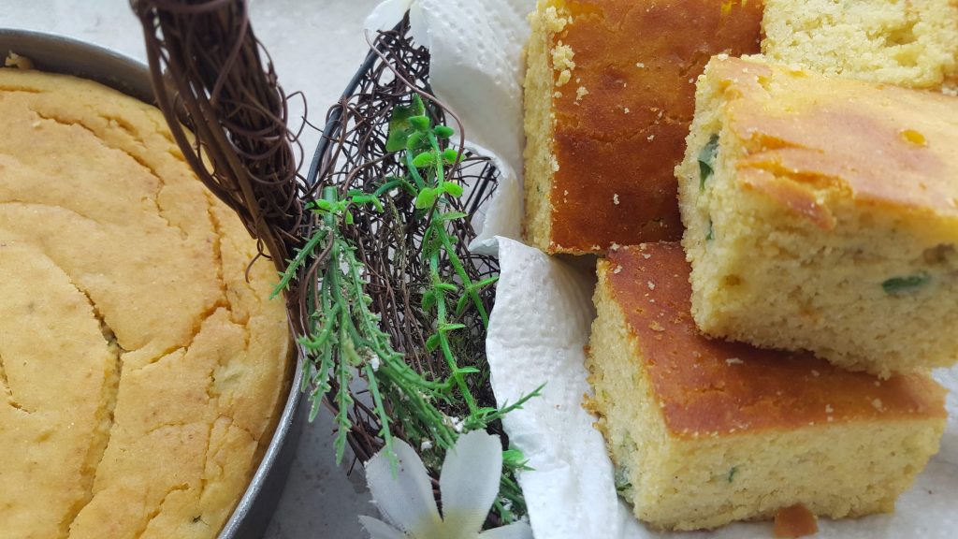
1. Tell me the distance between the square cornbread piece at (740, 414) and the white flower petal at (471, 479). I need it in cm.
6.0
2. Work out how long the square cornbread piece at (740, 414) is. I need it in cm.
7.8
